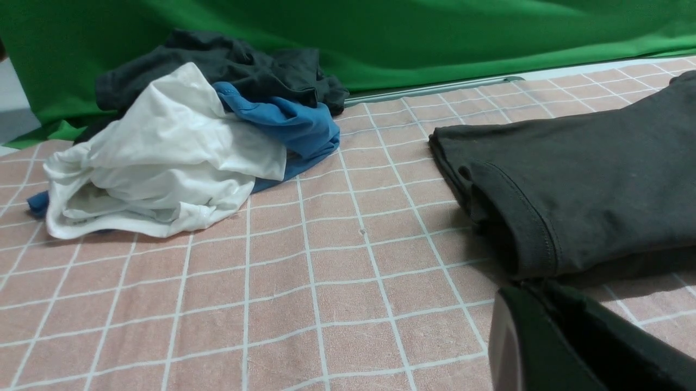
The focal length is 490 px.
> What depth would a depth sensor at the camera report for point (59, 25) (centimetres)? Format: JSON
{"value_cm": 57.1}
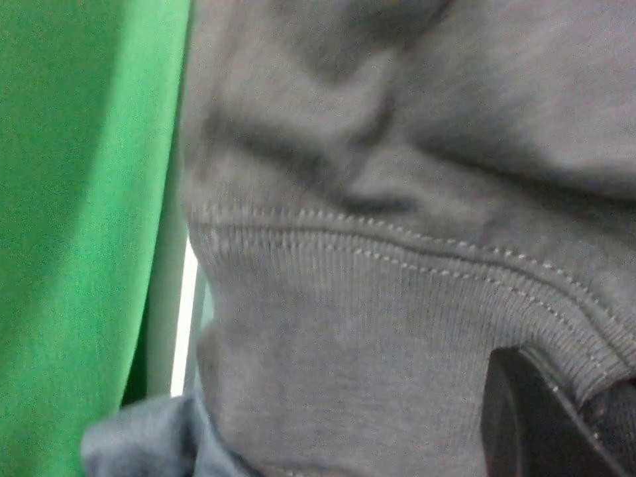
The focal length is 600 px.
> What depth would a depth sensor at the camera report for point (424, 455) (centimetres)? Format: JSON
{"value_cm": 13.1}
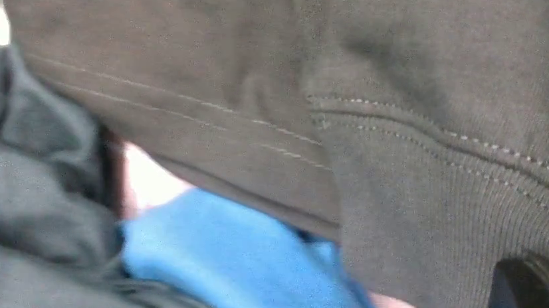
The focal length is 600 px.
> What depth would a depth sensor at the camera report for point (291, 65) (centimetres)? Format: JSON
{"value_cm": 16.9}
